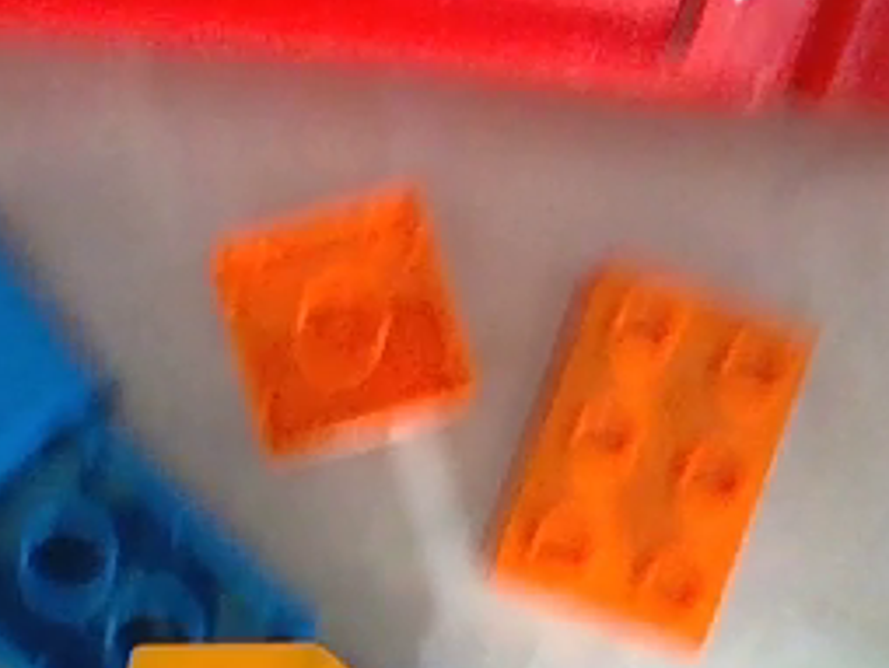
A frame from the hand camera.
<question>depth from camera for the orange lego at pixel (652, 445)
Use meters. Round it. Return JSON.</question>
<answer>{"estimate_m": 0.19}</answer>
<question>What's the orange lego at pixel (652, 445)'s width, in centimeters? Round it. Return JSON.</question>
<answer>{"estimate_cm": 3}</answer>
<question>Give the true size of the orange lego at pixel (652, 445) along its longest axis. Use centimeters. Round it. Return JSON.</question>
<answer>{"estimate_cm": 4}</answer>
